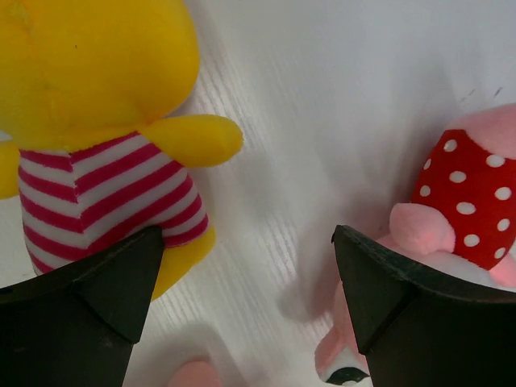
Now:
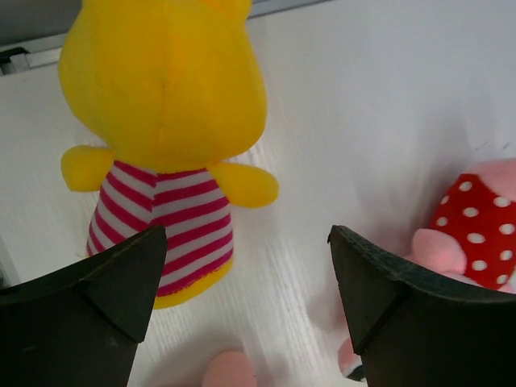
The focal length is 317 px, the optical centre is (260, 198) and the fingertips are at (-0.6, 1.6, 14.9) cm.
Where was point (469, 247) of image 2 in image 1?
[458, 220]
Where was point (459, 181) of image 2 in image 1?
[442, 139]
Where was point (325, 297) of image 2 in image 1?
[299, 287]
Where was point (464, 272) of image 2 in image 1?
[453, 250]
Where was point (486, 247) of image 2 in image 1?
[478, 217]
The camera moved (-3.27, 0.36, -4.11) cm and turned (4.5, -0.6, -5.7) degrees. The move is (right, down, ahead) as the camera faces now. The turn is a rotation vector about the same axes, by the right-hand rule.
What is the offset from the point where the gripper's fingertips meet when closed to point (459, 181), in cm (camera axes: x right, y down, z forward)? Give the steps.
Match in image 1: (442, 139)
Lens distortion: small
Without the rotation = (442, 139) rotated by (-4.5, 0.6, 5.7) degrees = (448, 182)
Shift in x = 448 - 459 = -11 px
Pixels from centre = 448 - 260 = 188 px
Depth = (focal length · move right - pixels from centre · move ahead) / shift = (317 · (-3.27) - 188 · (-4.11)) / (-11) = (-1036.59 - (-772.68)) / (-11) = -263.91 / (-11) = 24.0 cm
Right of the camera ≈ 15.3 cm
Down from the camera ≈ -1.3 cm
From the fingertips = (right, down, depth) - fingertips = (15.3, -1.3, 24.0) - (-0.6, 1.6, 14.9) = (15.9, -2.9, 9.1) cm
Is that point where the fingertips would close? no
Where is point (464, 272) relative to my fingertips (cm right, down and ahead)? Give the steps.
Match in image 1: (453, 250)
Lens distortion: small
Without the rotation = (453, 250) rotated by (-4.5, 0.6, 5.7) degrees = (454, 296)
Shift in y = 296 - 272 = 24 px
Pixels from centre = 296 - 198 = 98 px
Depth = (focal length · move down - pixels from centre · move ahead) / shift = (317 · 0.36 - 98 · (-4.11)) / 24 = (114.12 - (-402.78)) / 24 = 516.9 / 24 = 21.5 cm
Right of the camera ≈ 14.1 cm
Down from the camera ≈ 5.1 cm
From the fingertips = (right, down, depth) - fingertips = (14.1, 5.1, 21.5) - (-0.6, 1.6, 14.9) = (14.7, 3.5, 6.6) cm
Is that point where the fingertips would close? no
